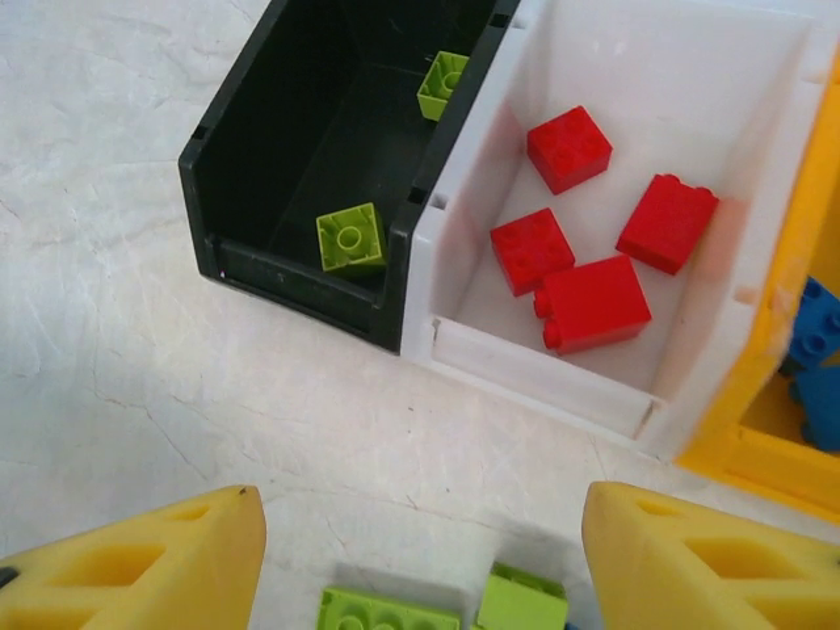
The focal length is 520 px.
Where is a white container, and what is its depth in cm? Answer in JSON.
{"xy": [525, 374], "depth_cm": 21.4}
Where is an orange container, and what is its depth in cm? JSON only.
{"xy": [761, 446], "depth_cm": 18.3}
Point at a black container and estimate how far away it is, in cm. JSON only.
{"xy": [302, 282], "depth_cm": 24.7}
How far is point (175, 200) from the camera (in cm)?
33.1
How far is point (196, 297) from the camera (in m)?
0.307
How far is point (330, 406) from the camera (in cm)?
27.0
